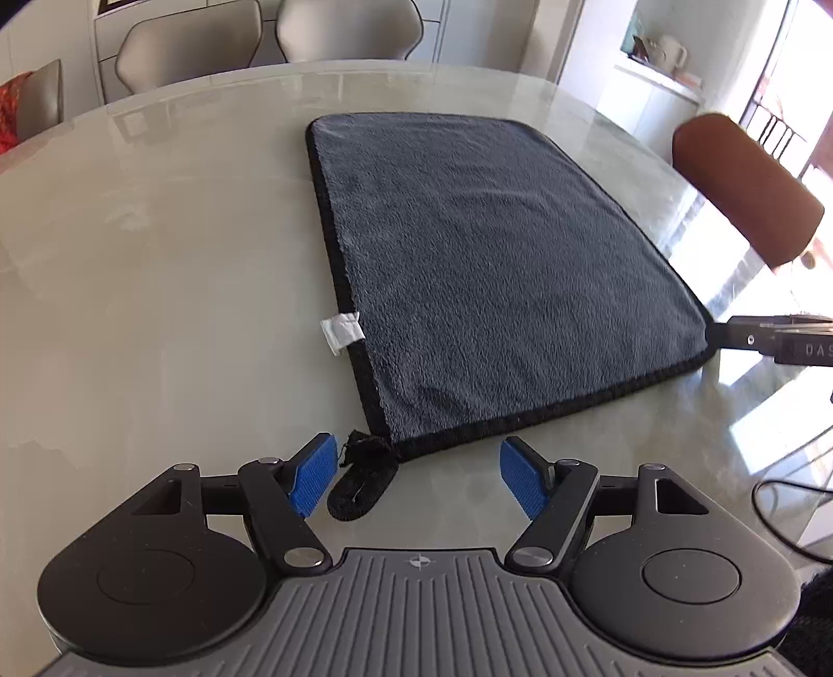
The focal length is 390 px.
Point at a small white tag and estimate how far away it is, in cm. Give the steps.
Pixel: (342, 330)
Endpoints: (326, 339), (359, 326)
Span in pixels = √((359 − 326)² + (339 − 326)²) = 35 px
Actual span ≈ 1.9 cm
Depth = focal length × actual span / span in pixels = 390 × 1.9 / 35 = 21.2 cm
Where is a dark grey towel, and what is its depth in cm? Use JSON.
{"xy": [510, 297], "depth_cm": 23.3}
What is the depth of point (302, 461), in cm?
10.8
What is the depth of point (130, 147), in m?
0.307
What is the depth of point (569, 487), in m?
0.084
